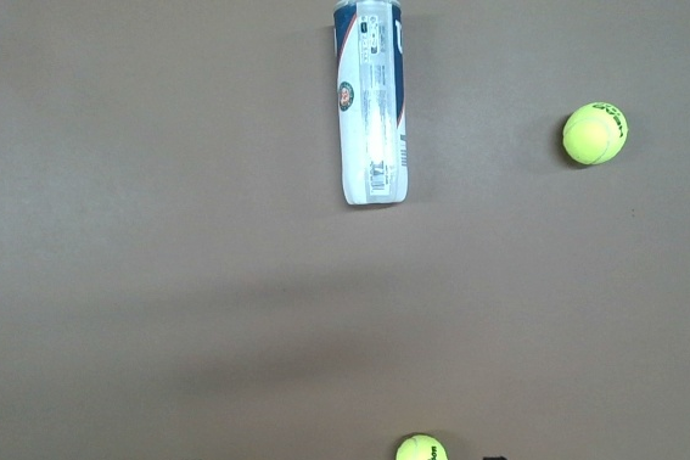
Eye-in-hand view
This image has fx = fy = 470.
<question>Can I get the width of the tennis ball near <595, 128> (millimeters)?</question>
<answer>approx. 66 mm</answer>
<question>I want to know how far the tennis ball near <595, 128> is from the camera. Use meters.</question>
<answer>approx. 0.512 m</answer>
